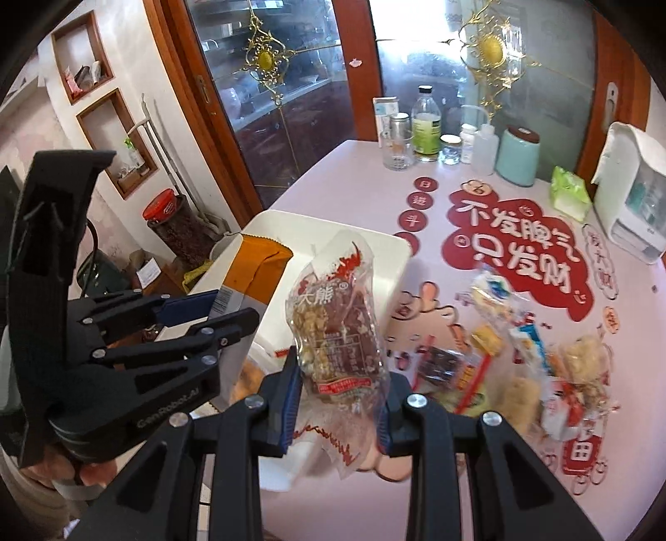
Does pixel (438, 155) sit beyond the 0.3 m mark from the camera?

yes

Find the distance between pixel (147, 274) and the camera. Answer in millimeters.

1064 mm

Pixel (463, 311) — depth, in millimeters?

317 mm

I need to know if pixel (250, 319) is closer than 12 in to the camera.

yes

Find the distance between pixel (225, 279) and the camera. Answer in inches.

7.1 in

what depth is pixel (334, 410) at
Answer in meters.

0.098 m

